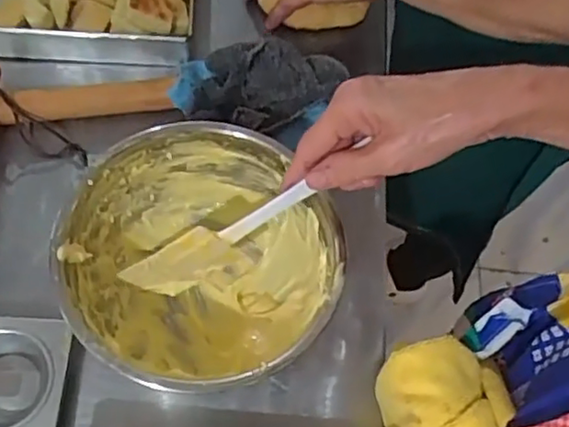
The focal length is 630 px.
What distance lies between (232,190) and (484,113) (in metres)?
0.231

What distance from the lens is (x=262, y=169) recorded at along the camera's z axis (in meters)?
0.484

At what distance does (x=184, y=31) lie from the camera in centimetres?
60.1

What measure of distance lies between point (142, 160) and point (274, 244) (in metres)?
0.126

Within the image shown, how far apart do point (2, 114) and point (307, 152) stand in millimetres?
323

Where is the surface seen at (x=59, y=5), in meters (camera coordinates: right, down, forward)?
(-0.205, -0.189, 0.562)

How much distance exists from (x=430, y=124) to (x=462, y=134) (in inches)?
0.76

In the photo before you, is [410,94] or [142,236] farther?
[142,236]

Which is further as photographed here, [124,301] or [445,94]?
[124,301]

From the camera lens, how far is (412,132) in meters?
0.343

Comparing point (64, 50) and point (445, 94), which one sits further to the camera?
point (64, 50)

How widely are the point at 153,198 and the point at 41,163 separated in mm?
128

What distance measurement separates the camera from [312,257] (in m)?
0.470

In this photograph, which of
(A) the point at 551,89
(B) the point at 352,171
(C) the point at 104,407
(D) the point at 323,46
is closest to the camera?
(A) the point at 551,89

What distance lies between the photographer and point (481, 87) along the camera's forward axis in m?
0.341

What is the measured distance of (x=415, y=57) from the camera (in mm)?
682

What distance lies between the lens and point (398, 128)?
0.347 meters

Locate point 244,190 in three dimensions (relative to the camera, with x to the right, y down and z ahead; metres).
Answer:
(-0.033, -0.018, 0.503)

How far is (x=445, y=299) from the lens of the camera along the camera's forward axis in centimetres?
134.5

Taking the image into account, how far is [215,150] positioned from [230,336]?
0.468ft

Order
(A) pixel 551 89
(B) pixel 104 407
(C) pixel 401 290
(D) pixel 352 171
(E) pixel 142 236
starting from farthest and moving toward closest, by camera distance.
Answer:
(C) pixel 401 290 → (E) pixel 142 236 → (B) pixel 104 407 → (D) pixel 352 171 → (A) pixel 551 89

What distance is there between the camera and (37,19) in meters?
0.551

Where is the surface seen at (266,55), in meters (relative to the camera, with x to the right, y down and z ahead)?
(-0.016, -0.135, 0.536)
